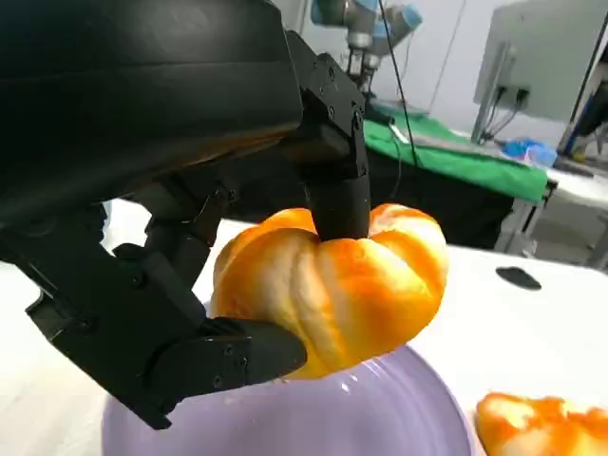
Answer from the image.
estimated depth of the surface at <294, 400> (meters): 0.233
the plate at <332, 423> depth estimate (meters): 0.223
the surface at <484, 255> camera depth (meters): 0.544
